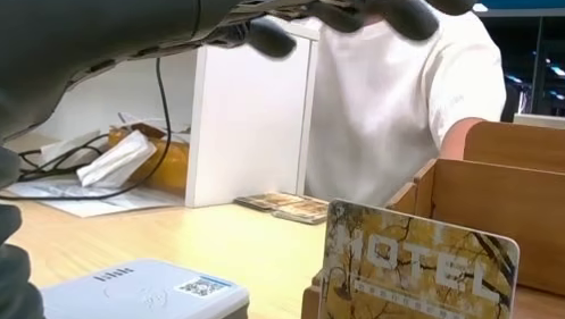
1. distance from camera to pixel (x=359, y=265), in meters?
The depth is 0.128 meters.
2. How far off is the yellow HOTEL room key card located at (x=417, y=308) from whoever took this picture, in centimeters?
Close to 11.9 centimeters.
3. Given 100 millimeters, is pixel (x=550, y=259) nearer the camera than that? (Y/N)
N
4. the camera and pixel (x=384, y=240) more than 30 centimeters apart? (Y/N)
N
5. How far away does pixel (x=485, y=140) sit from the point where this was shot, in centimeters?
About 22.6 centimeters.
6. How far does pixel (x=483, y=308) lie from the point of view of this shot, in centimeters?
Depth: 10.9 centimeters.
